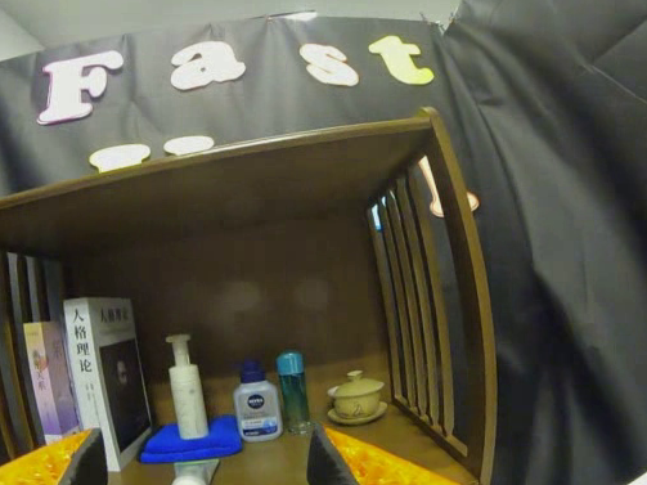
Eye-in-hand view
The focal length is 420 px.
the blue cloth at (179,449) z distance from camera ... 46.8 cm
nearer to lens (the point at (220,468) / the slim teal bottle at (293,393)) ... the point at (220,468)
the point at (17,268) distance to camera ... 48.9 cm
